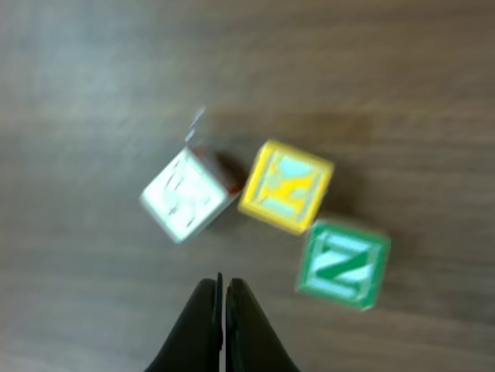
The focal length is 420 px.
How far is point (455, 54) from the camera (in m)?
0.180
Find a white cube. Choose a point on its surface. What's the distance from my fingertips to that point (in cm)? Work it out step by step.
Where the fingertips would meet: at (222, 298), depth ≈ 9.5 cm
White cube: at (191, 191), depth ≈ 18.3 cm
Ahead = object depth - fingertip depth = 18.3 - 9.5 = 8.8 cm
Right of the fingertips ≈ -1.4 cm
Down from the fingertips ≈ -1.4 cm
Distance = √(ahead² + right² + down²) = √(8.8² + (-1.4)² + (-1.4)²) = 9.0 cm
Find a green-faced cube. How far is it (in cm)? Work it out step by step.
Pixel: (348, 250)
Opposite edges: (305, 254), (382, 274)
Apparent span = √((382 - 305)² + (274 - 254)²) = 80 px
Actual span ≈ 3.1 cm
Distance from the camera = focal length × actual span / apparent span = 420 × 3.1 / 80 = 16.3 cm
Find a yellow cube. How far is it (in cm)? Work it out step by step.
Pixel: (291, 173)
Opposite edges: (272, 223), (299, 151)
Apparent span = √((299 - 272)² + (223 - 151)²) = 77 px
Actual span ≈ 3.2 cm
Distance from the camera = focal length × actual span / apparent span = 420 × 3.2 / 77 = 17.5 cm
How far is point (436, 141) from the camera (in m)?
0.182
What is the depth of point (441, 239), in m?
0.181
